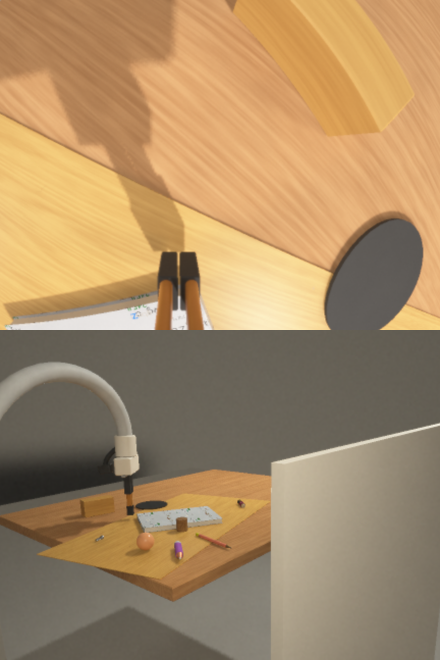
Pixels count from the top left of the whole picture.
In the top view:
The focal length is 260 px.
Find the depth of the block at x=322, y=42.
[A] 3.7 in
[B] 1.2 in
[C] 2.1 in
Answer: [A] 3.7 in
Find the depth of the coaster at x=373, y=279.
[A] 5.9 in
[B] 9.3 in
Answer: [A] 5.9 in
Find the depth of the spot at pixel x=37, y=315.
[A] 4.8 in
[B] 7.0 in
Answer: [A] 4.8 in
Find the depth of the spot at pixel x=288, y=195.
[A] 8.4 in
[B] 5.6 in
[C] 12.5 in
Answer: [B] 5.6 in
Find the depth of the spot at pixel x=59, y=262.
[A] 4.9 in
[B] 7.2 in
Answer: [A] 4.9 in
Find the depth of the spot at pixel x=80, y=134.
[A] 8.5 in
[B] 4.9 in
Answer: [B] 4.9 in
